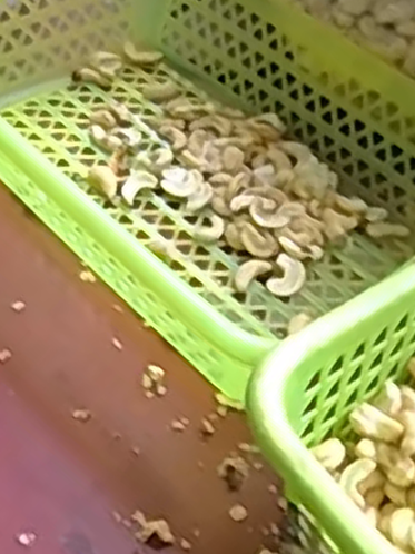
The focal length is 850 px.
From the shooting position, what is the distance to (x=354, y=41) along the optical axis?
543 mm

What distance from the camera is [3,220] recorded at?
49.5 centimetres

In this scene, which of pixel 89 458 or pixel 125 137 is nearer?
pixel 89 458

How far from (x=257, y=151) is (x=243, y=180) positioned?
0.041m

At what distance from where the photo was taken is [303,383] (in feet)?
1.158

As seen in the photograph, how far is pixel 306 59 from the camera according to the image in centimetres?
55.7

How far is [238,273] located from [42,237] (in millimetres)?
115

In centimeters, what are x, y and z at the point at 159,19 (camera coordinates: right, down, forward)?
(-3.5, -19.1, 61.6)

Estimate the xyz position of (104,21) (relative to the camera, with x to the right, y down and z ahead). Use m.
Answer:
(-0.075, -0.185, 0.601)

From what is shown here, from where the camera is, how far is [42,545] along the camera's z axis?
1.231ft

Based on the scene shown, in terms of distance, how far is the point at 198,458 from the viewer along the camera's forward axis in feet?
1.363

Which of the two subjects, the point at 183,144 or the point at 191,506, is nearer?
the point at 191,506

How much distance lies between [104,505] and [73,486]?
0.016 m

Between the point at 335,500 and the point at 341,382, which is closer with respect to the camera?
the point at 335,500

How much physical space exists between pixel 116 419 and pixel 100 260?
3.37 inches

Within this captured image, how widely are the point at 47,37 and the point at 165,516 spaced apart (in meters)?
0.337

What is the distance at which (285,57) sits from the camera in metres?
0.565

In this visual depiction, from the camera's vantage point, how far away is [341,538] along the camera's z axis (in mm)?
303

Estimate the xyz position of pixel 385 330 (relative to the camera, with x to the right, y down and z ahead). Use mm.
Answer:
(79, 23, 387)

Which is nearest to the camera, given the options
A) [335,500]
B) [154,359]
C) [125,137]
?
[335,500]

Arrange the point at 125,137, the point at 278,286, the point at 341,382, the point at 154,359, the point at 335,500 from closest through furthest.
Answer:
the point at 335,500 < the point at 341,382 < the point at 154,359 < the point at 278,286 < the point at 125,137

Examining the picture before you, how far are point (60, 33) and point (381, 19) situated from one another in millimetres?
217

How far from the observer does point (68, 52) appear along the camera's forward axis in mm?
590
